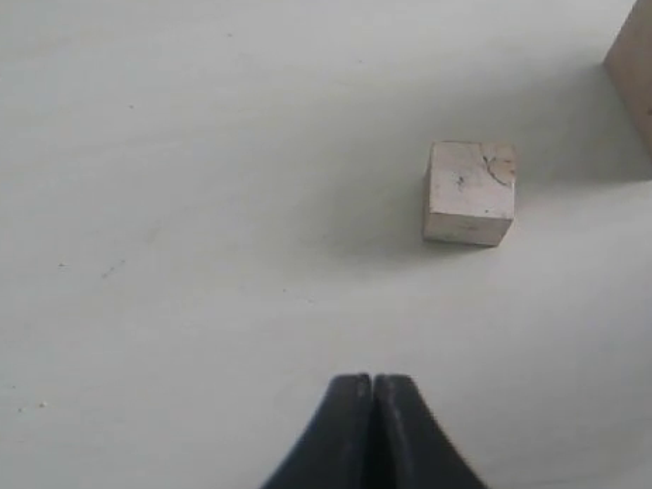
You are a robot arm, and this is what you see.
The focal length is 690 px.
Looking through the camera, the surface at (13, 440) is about 333 millimeters away.
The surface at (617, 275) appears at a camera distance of 344 millimeters.
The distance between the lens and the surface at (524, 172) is 367 millimeters.
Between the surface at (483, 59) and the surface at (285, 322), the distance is 188 millimeters.
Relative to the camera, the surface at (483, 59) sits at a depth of 393 millimeters.
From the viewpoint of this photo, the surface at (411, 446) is 90 millimeters away.
